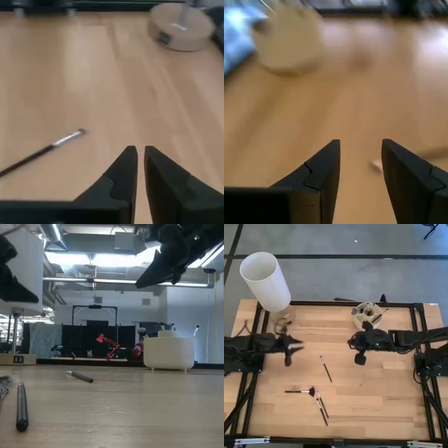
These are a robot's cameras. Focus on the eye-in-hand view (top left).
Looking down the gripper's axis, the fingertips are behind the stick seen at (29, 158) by 0.154 meters.
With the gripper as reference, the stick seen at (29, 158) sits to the left.
